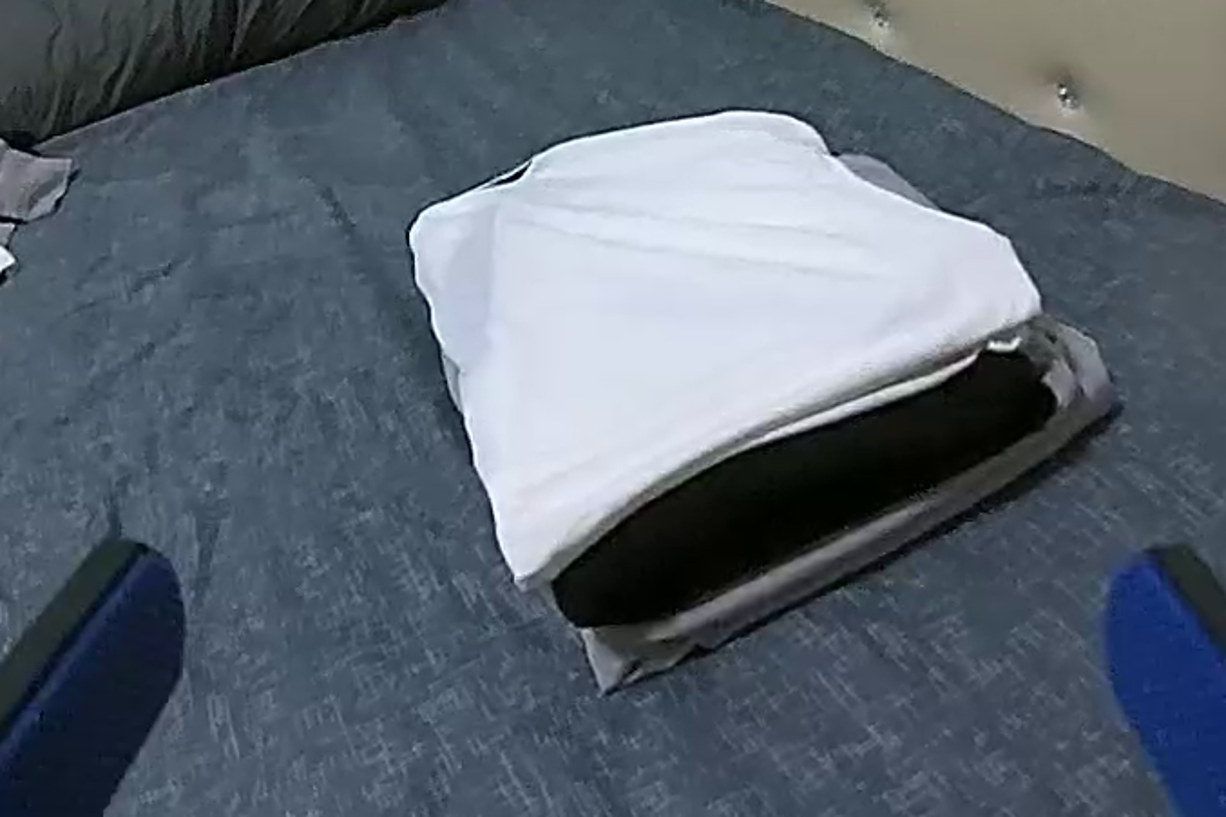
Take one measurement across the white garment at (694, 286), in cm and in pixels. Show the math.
Physical size ≈ 21.3 cm
Edge pixels: (460, 407), (887, 188)
Size in pixels = √((887 - 460)² + (407 - 188)²) = 480 px
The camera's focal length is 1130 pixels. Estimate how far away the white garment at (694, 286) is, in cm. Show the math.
Distance = focal length × physical size / size in pixels = 1130 × 21.3 / 480 = 50.1 cm
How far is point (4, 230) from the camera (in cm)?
89.8
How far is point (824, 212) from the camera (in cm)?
50.8
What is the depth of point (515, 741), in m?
0.409
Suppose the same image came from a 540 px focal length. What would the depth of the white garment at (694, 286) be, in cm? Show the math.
Distance = focal length × physical size / size in pixels = 540 × 21.3 / 480 = 24.0 cm
